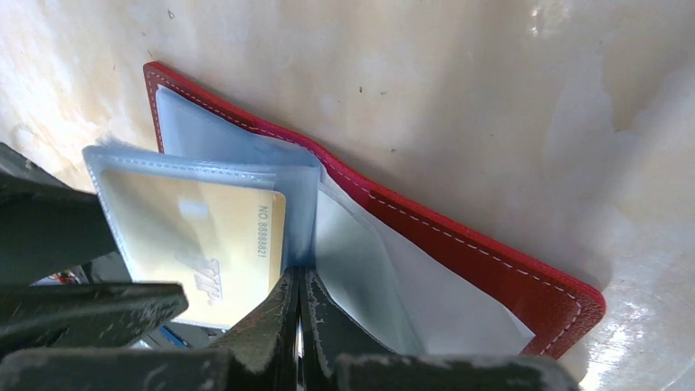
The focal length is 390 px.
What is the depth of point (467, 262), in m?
0.101
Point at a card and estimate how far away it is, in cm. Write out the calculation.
Position in the image: (197, 230)
Edge pixels: (118, 243), (280, 262)
Span in the image = √((280 - 118)² + (262 - 243)²) = 163 px
Physical span ≈ 5.5 cm
Distance from the camera = focal length · physical span / span in the image = 390 · 5.5 / 163 = 13.2 cm
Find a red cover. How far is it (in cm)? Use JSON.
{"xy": [557, 303], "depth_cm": 9.1}
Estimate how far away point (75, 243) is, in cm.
13.4
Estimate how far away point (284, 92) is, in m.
0.113
